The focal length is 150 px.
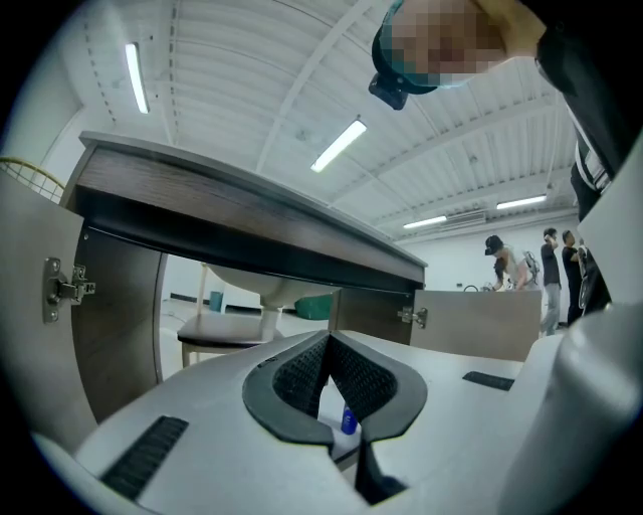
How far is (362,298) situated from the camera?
1.997 feet

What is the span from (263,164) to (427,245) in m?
4.97

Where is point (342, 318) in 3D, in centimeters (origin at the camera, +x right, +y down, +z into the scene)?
(9.0, 28.9, 67.3)

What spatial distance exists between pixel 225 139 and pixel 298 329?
3.42 m

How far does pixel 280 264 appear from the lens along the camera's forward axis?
0.18 meters

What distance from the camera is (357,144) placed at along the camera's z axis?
6.728 ft

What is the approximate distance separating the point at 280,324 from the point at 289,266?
2200 mm

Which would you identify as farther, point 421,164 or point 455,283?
point 455,283

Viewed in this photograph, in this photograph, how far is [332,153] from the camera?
1.97 meters

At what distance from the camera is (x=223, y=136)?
197.0cm

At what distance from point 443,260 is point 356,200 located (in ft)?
10.03

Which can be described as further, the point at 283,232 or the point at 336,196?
the point at 336,196

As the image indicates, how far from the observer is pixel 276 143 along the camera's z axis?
85.79 inches

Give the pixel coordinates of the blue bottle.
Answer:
[349, 419]

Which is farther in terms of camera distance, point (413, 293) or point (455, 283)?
point (455, 283)

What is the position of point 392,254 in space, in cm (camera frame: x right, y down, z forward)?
(15.0, -0.3, 31.1)

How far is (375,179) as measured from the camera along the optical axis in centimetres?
252.8

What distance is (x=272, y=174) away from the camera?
117.54 inches
